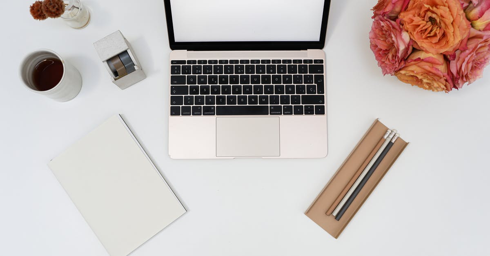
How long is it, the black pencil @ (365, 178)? 18.1 centimeters.
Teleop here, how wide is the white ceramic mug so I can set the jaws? 6.9 centimeters.
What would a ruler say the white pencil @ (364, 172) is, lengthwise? 18.1 centimeters.
